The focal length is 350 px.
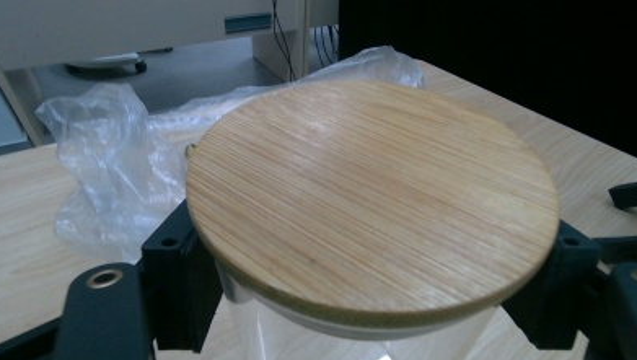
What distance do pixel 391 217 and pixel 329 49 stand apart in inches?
90.24

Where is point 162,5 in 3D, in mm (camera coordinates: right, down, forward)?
(-591, -659, 1319)

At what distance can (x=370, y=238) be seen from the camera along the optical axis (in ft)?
0.21

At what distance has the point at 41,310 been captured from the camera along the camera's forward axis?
24.6 centimetres

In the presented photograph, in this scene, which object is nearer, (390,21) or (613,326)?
(613,326)

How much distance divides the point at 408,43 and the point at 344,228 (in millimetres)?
1812

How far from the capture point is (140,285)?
65 mm

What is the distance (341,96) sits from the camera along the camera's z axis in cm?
10.5

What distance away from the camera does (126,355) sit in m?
0.05

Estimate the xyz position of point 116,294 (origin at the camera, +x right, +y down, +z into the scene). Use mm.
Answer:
(-36, 20, 61)

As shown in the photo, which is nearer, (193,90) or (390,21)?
(390,21)

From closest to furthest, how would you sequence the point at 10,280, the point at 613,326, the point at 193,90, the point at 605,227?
the point at 613,326 < the point at 10,280 < the point at 605,227 < the point at 193,90

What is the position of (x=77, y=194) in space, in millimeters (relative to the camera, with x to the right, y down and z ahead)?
(-204, 12, 293)

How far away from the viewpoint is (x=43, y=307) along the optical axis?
0.25 meters

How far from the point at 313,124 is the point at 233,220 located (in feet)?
0.12

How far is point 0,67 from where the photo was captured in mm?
1162

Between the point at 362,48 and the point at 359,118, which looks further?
the point at 362,48

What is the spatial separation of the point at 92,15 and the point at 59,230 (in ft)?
4.25

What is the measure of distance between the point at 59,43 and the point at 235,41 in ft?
4.30

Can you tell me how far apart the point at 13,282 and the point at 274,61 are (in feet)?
6.14

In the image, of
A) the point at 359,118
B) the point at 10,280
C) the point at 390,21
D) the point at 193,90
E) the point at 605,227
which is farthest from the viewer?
the point at 193,90

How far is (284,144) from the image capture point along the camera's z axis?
8.5 centimetres

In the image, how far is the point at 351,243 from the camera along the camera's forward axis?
0.06 meters
